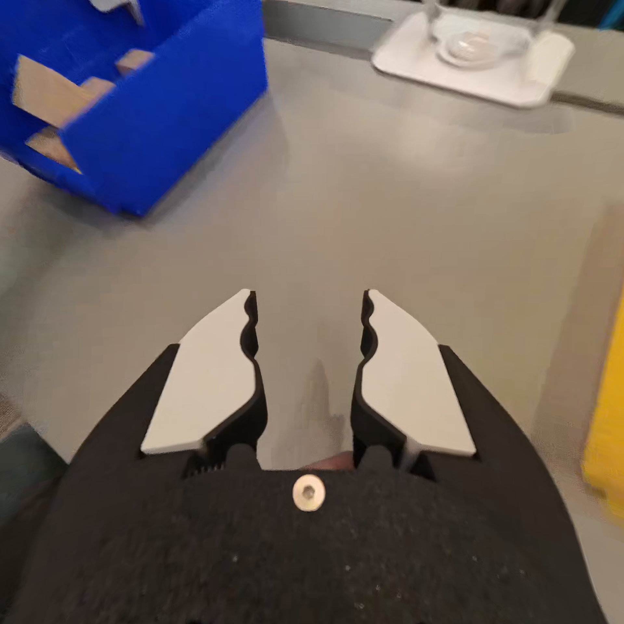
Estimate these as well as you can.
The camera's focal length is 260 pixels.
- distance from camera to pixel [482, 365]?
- 20.6 centimeters
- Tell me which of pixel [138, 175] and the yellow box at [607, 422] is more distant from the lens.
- Pixel [138, 175]
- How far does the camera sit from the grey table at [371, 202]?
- 27.8 centimeters
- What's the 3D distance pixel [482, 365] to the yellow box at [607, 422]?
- 7.4 centimeters
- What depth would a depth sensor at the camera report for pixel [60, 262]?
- 28.2 centimeters
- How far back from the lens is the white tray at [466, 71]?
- 34.5 centimeters
